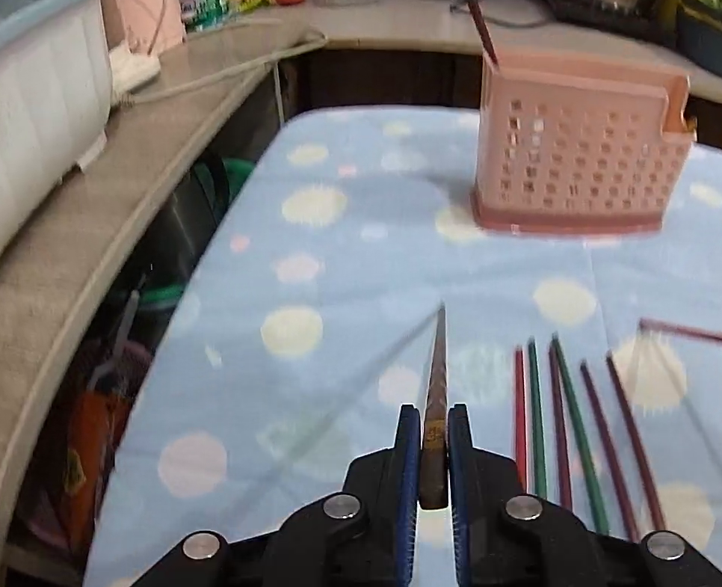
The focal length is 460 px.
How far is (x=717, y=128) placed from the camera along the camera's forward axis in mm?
704

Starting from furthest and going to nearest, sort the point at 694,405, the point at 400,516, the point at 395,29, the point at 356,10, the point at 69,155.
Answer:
the point at 356,10 > the point at 395,29 > the point at 69,155 > the point at 694,405 > the point at 400,516

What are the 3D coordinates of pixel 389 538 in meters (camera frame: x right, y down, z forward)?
(0.004, 0.041, 0.069)

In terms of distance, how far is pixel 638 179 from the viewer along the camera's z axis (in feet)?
1.075

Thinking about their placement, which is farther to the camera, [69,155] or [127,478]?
[69,155]

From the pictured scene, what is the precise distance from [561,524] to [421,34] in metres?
0.749

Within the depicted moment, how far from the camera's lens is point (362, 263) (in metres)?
0.367

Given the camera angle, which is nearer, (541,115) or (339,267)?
(541,115)

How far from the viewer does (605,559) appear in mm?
57

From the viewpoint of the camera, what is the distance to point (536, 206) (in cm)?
36.0

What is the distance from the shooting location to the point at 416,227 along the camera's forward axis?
39.1 centimetres

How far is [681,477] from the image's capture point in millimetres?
221

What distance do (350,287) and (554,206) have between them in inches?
7.14

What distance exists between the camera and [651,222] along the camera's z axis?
1.189 ft

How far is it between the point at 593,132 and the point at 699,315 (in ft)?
0.566

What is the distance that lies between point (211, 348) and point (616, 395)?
285 millimetres

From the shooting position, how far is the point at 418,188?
1.408 ft

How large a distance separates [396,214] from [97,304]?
0.260m

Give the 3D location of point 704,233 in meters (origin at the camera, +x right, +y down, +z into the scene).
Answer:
(0.338, -0.062, 0.362)

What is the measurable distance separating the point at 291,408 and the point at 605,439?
0.201 m

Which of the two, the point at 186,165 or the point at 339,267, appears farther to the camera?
the point at 186,165

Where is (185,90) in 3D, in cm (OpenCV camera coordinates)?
(-21.8, -23.9, 48.7)

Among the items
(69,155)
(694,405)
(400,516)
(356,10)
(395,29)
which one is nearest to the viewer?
(400,516)
